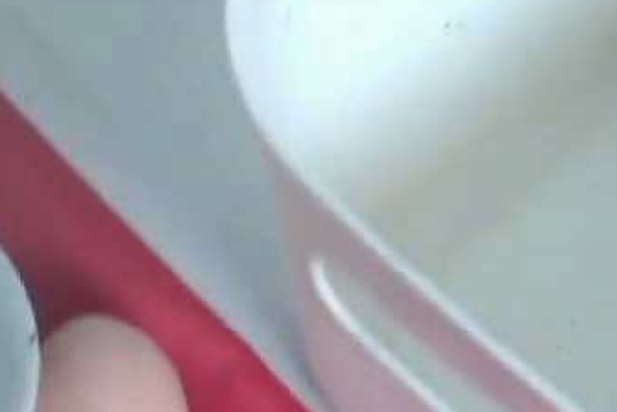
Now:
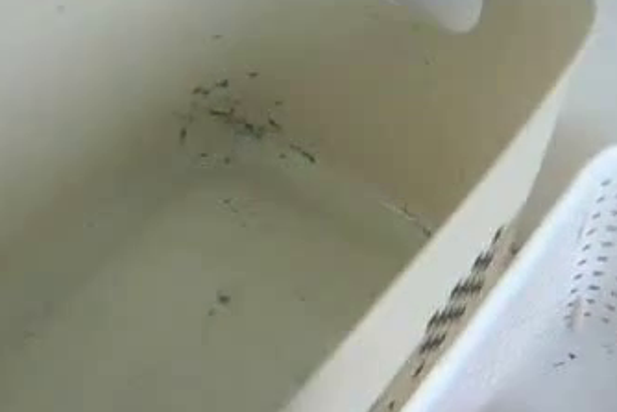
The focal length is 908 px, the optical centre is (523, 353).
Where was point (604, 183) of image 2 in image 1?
out of view
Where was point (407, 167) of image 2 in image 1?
out of view
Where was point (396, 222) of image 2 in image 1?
out of view
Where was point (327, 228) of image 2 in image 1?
out of view
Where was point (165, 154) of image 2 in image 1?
out of view
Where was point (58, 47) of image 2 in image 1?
out of view
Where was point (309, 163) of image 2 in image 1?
out of view
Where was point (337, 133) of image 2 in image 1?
out of view
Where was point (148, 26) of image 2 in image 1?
out of view
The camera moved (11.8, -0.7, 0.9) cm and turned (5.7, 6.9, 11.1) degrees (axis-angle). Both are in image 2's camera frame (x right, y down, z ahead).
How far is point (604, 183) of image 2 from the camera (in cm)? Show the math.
Same point in image 1: out of view, so can't triangulate
Depth by eye: about 29.9 cm
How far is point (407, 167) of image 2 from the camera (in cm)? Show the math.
Same point in image 1: out of view, so can't triangulate
Depth by eye: about 36.3 cm
